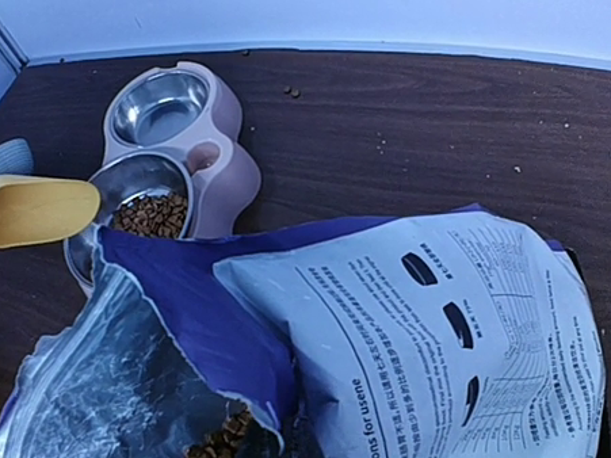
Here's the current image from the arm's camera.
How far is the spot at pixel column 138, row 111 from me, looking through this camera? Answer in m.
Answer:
0.499m
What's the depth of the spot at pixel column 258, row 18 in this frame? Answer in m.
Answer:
0.551m
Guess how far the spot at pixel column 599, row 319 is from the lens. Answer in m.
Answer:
0.328m
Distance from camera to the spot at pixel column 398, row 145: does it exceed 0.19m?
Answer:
yep
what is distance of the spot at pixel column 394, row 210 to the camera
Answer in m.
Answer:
0.413m
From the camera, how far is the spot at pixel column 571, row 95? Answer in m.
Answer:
0.440m
